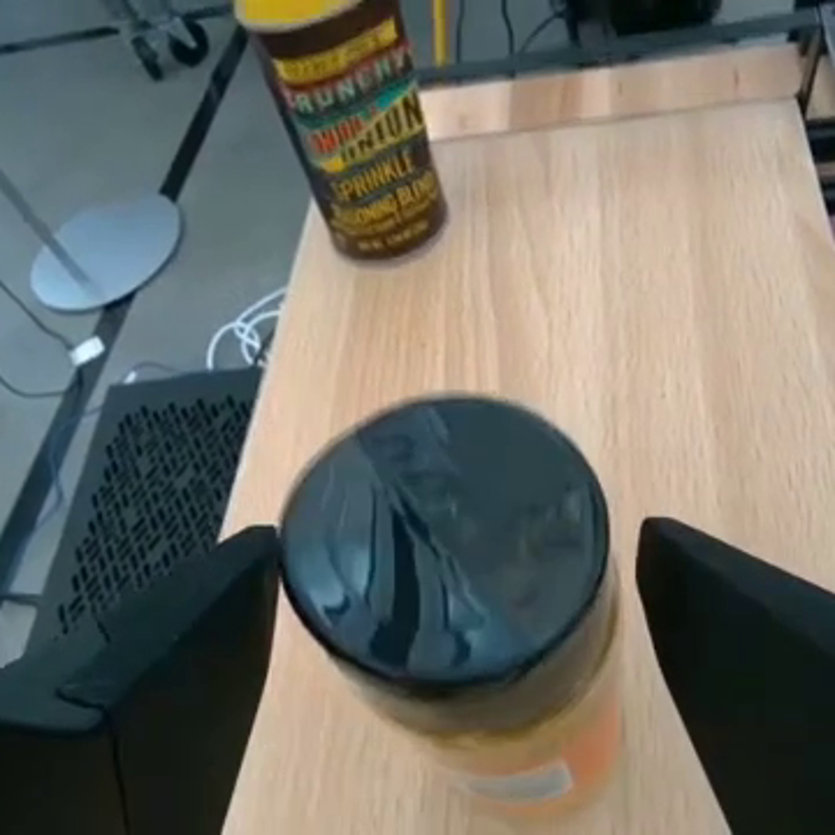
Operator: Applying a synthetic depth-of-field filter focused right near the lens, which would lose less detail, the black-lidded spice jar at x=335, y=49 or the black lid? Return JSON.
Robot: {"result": "the black lid"}
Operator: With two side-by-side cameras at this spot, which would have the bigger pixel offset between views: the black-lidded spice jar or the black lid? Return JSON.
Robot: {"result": "the black lid"}
